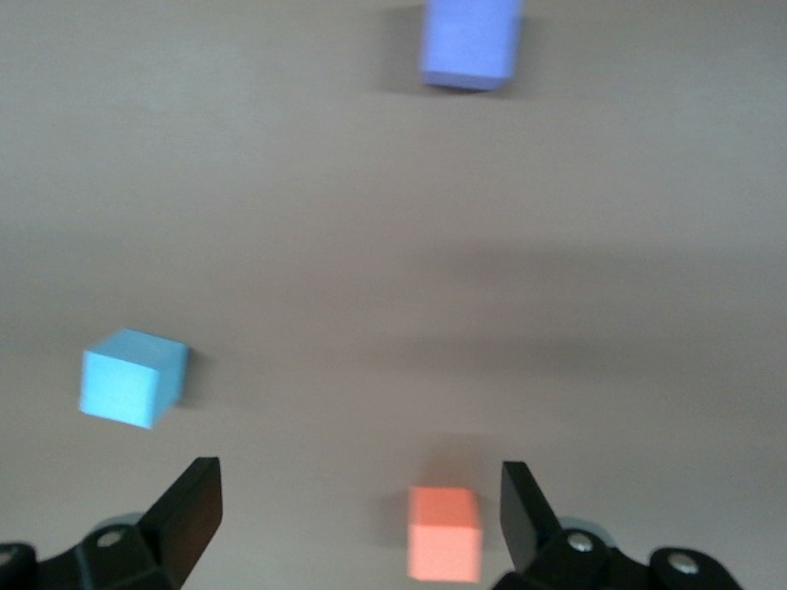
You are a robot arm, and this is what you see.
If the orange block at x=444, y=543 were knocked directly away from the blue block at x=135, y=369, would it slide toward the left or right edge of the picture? right
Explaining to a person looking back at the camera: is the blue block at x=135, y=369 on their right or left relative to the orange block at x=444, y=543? right
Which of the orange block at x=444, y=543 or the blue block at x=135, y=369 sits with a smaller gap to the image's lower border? the orange block
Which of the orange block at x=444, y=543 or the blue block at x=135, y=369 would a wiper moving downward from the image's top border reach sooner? the blue block
